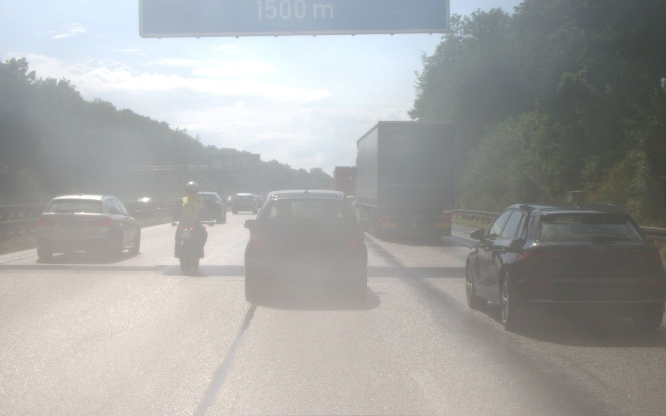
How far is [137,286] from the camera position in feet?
62.2

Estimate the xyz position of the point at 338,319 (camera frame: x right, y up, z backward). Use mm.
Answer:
(94, -1392, -14420)

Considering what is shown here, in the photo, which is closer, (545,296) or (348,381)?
(348,381)

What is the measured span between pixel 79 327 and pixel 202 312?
2027mm

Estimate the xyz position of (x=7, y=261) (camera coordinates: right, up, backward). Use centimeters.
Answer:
(-692, -124, -2541)

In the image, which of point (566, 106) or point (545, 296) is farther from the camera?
point (566, 106)

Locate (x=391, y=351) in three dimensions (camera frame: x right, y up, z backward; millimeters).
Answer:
(579, -1404, -11371)

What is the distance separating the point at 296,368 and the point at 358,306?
5980mm

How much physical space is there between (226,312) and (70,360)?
4614mm

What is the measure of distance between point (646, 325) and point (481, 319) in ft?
7.93

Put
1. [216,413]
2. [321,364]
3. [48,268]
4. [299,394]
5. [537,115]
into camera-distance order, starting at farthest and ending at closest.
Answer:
1. [537,115]
2. [48,268]
3. [321,364]
4. [299,394]
5. [216,413]

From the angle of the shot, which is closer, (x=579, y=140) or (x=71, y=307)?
(x=71, y=307)

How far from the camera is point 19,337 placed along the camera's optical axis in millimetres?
12474

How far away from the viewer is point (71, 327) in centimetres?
1343

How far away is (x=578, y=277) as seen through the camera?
12.5m

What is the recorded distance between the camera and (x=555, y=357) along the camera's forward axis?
1173 centimetres

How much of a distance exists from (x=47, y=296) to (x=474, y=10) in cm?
1656

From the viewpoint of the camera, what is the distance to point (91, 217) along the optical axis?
2588 cm

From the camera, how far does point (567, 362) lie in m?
11.0

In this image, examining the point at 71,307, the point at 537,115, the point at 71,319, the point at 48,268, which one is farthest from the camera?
the point at 537,115

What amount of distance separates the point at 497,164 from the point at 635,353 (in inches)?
2590

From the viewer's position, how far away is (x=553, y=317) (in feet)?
41.2

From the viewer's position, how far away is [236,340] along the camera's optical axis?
12370mm
